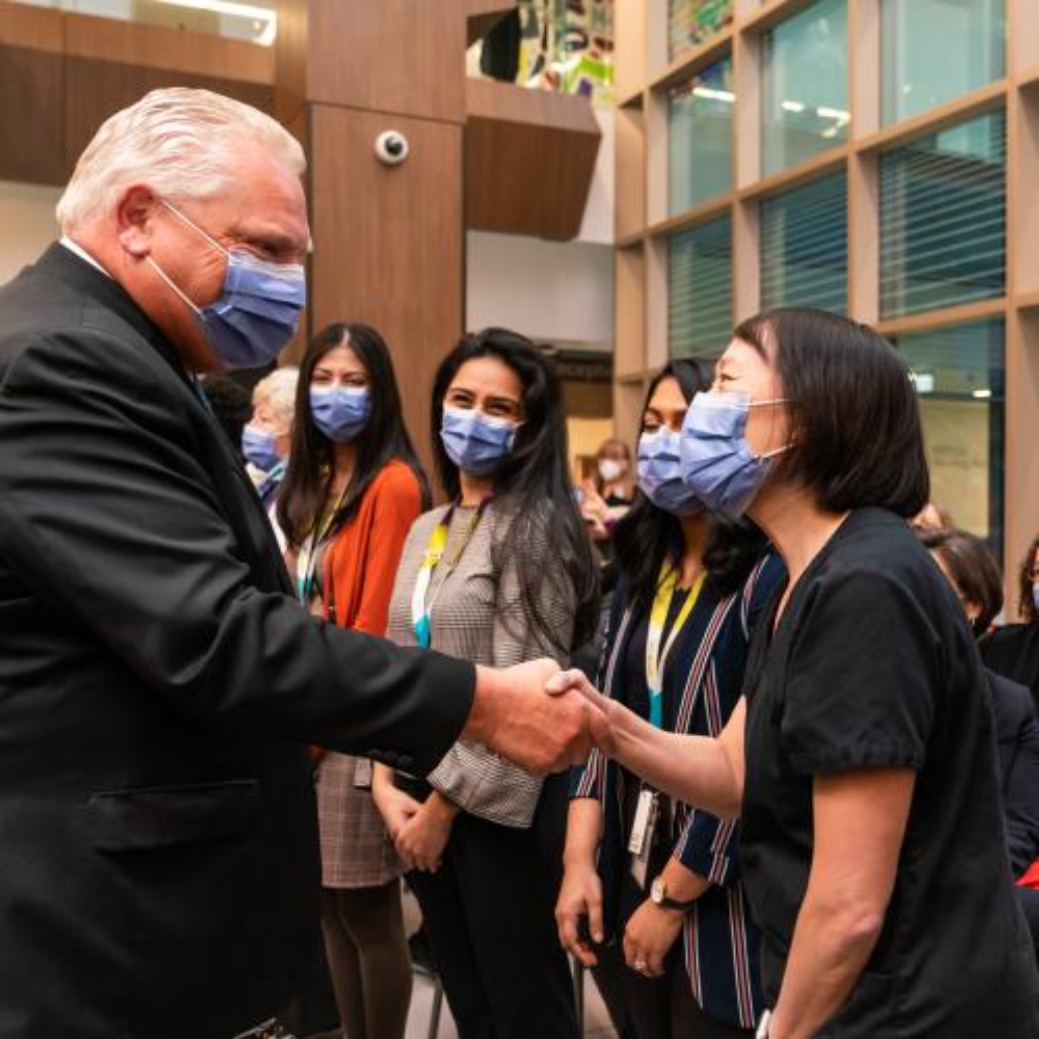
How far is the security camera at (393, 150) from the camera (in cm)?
487.9
